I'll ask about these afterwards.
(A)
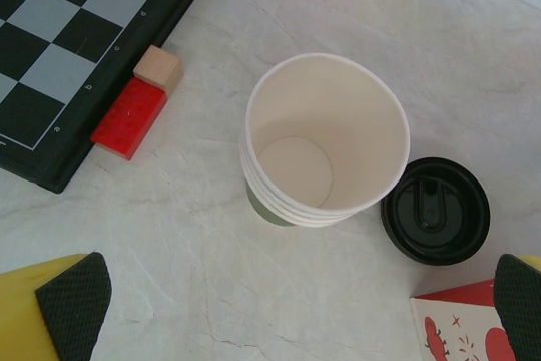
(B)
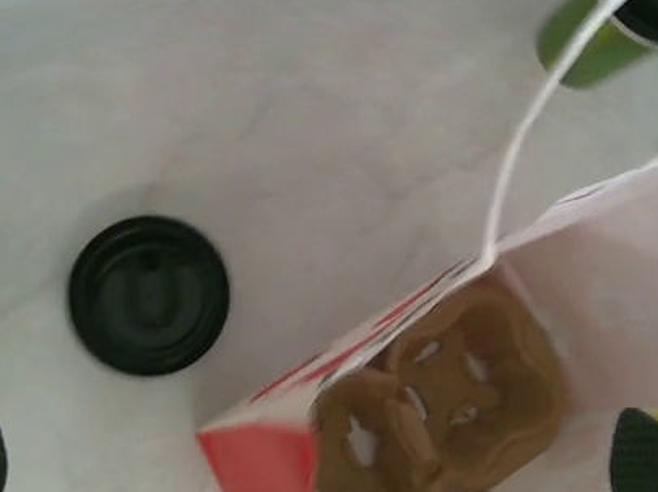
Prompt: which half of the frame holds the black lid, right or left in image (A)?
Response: Right

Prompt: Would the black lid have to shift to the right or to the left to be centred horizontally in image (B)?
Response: Right

